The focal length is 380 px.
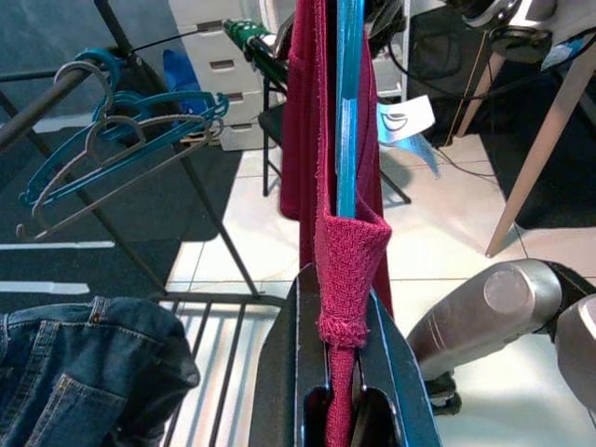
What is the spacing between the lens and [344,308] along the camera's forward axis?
2.82 inches

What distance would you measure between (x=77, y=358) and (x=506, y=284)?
447mm

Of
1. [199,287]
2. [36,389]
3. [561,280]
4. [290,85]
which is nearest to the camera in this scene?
[290,85]

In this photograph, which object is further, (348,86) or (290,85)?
(290,85)

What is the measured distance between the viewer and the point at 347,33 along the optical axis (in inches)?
3.07

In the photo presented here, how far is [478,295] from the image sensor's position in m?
0.471

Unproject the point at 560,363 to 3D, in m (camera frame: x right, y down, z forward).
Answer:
(0.278, 0.151, 0.400)

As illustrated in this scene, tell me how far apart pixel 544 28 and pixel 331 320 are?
1.217 feet

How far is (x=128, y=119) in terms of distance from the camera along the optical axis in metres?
0.513

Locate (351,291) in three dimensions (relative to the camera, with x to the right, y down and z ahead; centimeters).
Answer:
(1.0, 1.3, 7.2)

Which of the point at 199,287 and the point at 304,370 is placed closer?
the point at 304,370

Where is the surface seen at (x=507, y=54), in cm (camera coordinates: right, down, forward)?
(19.7, -15.9, 35.7)

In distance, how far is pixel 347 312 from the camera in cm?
7.1

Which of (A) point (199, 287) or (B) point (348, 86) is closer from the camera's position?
(B) point (348, 86)

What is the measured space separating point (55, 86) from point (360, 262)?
46.6cm

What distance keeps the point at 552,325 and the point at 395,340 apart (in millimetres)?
445

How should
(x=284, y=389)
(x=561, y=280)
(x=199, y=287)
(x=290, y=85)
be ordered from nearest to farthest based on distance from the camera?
(x=284, y=389) → (x=290, y=85) → (x=561, y=280) → (x=199, y=287)

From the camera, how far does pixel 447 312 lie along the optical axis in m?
0.518

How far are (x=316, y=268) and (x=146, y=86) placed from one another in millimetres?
601

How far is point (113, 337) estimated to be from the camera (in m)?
0.325

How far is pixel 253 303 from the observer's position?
108.2 centimetres

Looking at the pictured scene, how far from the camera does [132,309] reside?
1.107 ft

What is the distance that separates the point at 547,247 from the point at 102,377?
1249 millimetres
